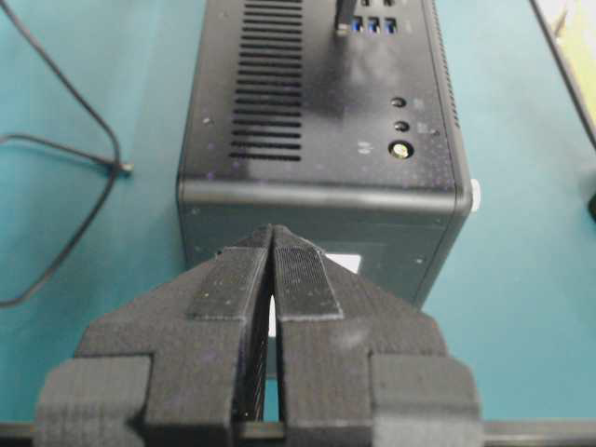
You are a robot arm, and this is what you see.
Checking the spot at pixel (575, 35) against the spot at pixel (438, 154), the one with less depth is the spot at pixel (438, 154).
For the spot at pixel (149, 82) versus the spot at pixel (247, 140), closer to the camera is the spot at pixel (247, 140).
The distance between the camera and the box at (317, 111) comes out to 0.26 m.
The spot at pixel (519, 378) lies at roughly 0.39 m from the camera.
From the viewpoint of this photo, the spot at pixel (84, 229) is 0.44 m away.
